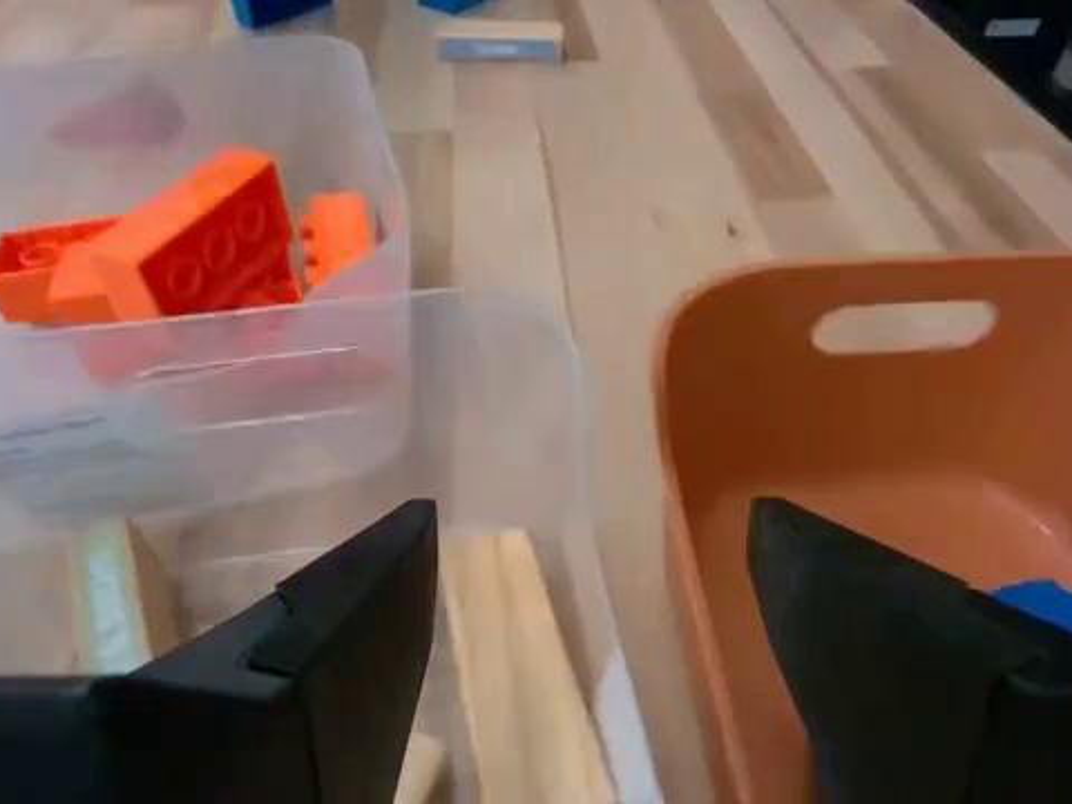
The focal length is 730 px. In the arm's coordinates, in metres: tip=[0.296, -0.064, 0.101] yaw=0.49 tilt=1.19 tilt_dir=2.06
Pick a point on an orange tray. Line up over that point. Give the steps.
Orange tray: pixel (921, 447)
Going straight down, the gripper lands at: (571, 725)
Gap right in the image ≈ 0.104 m
Gap up in the image ≈ 0.078 m
Image right, in the arm's axes = (cos(yaw), sin(yaw)) = (cos(0.49), sin(0.49)) = (0.882, 0.471)
Image up, in the arm's axes = (-sin(yaw), cos(yaw)) = (-0.471, 0.882)
Move = gap right * image right + gap up * image up = 0.104 * (0.882, 0.471) + 0.078 * (-0.471, 0.882) = (0.055, 0.118) m
Target = tip + move = (0.296, -0.064) + (0.055, 0.118) = (0.351, 0.054) m
Length of the move = sqrt(0.055^2 + 0.118^2) = 0.130 m
Lined up already (within 0.02 m)? 0.130 >= 0.02, so no
